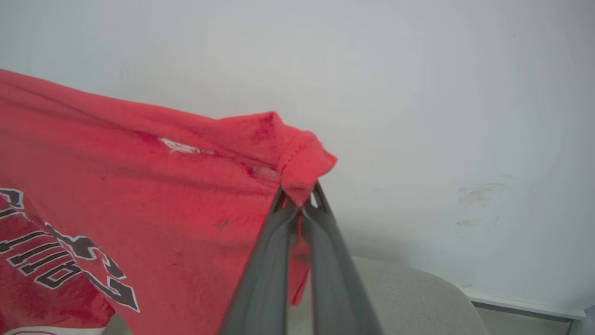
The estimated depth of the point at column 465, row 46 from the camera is 329 mm.
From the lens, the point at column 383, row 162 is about 479 mm away.
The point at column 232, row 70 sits 410 mm from the camera.
